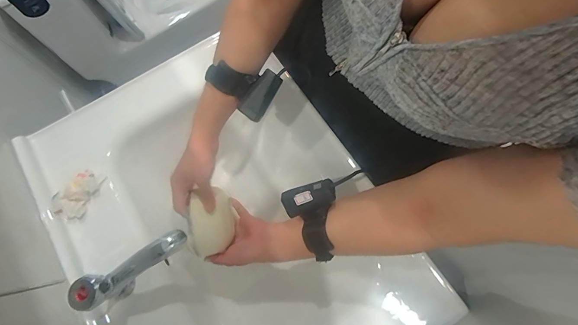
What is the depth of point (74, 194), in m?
0.526
